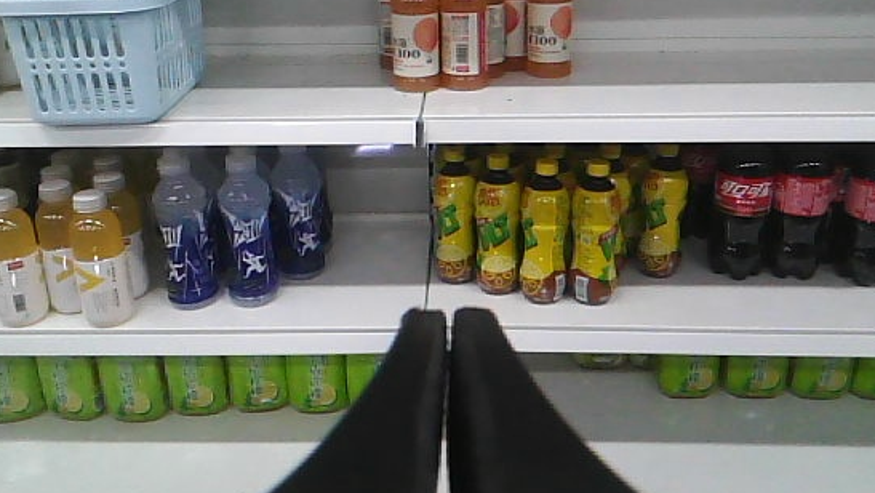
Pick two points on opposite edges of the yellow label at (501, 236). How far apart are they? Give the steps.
Real size ≈ 5.6 cm
Endpoints: (477, 236), (517, 236)
Size in the image = 517 - 477 = 40 px
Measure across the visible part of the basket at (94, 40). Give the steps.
Real size ≈ 24.6 cm
Endpoints: (8, 40), (202, 40)
Size in the image = 202 - 8 = 194 px
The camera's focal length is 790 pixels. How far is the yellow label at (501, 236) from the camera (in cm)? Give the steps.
Depth = focal length · real size / size in the image = 790 · 5.6 / 40 = 110.6 cm
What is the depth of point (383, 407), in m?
0.09
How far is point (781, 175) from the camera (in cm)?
111.9
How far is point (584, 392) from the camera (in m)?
1.31
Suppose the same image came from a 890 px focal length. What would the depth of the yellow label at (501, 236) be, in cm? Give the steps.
Depth = focal length · real size / size in the image = 890 · 5.6 / 40 = 124.6 cm
